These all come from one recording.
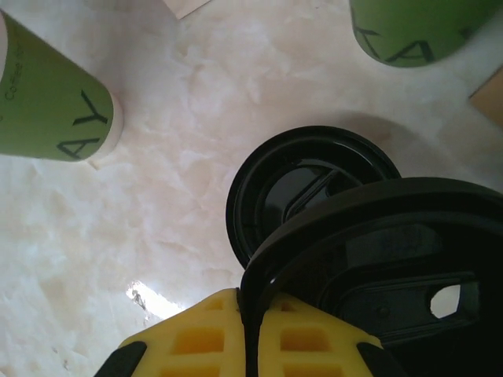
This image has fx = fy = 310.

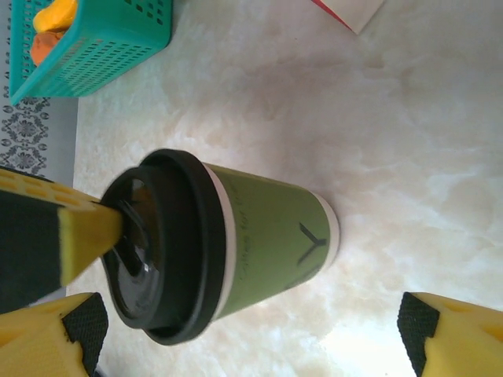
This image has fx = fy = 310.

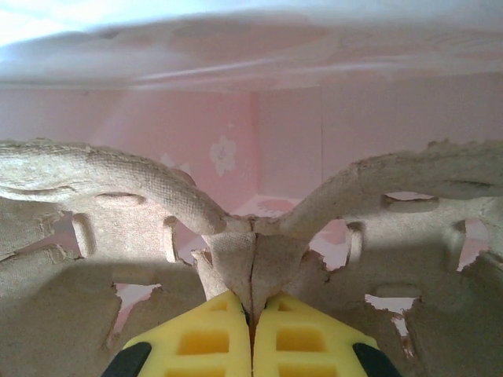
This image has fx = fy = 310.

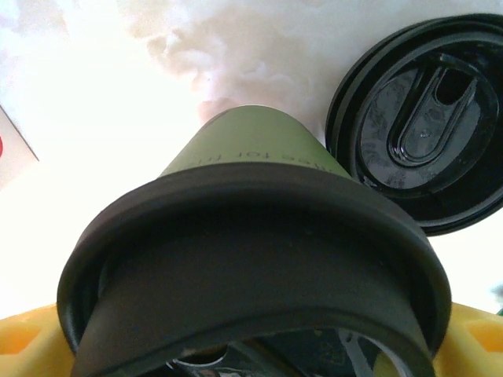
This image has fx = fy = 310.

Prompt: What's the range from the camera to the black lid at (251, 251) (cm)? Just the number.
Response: 5.8

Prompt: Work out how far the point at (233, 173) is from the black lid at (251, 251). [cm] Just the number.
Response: 1.6

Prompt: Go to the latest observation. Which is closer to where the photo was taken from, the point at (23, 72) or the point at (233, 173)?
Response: point at (233, 173)

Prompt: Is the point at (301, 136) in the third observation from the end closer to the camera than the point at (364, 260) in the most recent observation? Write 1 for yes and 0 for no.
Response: 0

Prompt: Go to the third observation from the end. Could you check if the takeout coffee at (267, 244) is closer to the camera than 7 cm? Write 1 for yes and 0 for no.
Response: 0

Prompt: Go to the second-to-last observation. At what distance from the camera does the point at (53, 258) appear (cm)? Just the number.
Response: 10.7

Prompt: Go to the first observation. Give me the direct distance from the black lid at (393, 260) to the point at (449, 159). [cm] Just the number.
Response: 10.8

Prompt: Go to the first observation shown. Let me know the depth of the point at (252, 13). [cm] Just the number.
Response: 21.5

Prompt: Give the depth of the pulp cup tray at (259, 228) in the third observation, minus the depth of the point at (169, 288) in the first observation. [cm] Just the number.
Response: -13.3

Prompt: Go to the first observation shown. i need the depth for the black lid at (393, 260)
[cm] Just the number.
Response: 9.4

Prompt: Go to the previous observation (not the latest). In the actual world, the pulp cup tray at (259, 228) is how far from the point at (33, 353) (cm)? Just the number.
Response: 9.4

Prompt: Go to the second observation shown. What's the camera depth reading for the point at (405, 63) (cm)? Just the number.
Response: 17.7

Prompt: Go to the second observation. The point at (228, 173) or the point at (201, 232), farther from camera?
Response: point at (228, 173)

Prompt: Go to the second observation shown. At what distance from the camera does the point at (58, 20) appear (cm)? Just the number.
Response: 43.9

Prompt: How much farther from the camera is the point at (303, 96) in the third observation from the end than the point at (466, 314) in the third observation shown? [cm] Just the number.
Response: 12.7

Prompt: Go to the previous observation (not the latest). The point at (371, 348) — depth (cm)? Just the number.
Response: 6.1

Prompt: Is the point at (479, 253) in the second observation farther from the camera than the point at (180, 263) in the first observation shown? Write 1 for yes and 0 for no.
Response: 0

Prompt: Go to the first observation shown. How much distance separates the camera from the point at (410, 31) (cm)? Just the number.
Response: 13.4

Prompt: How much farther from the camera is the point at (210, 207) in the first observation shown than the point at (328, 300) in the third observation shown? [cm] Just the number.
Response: 10.9

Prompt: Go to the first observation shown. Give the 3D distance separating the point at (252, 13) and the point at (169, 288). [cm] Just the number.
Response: 20.0

